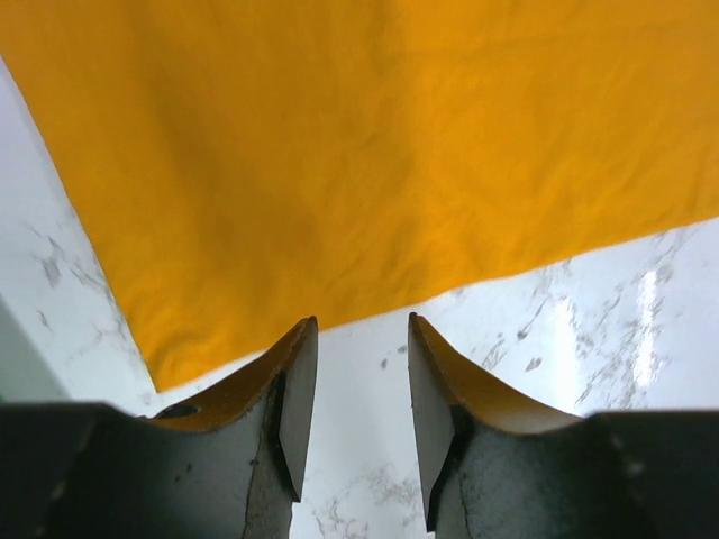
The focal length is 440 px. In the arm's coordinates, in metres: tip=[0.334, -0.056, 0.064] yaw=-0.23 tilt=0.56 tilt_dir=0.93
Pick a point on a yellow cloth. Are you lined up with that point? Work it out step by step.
Yellow cloth: at (271, 163)
Going straight down, the gripper lands at: (333, 272)
Offset right in the picture ≈ -0.024 m
Offset up in the picture ≈ 0.049 m
Picture right, in the arm's axes = (cos(yaw), sin(yaw)) = (cos(-0.23), sin(-0.23)) = (0.974, -0.228)
Picture up, in the arm's axes = (-sin(yaw), cos(yaw)) = (0.228, 0.974)
Move = offset right × picture right + offset up × picture up = -0.024 × (0.974, -0.228) + 0.049 × (0.228, 0.974) = (-0.012, 0.053) m
New position = tip + move = (0.334, -0.056) + (-0.012, 0.053) = (0.322, -0.003) m
Distance to move = √((-0.012)² + 0.053²) = 0.054 m
Lined up (within 0.02 m)? 0.054 ≥ 0.02, so no
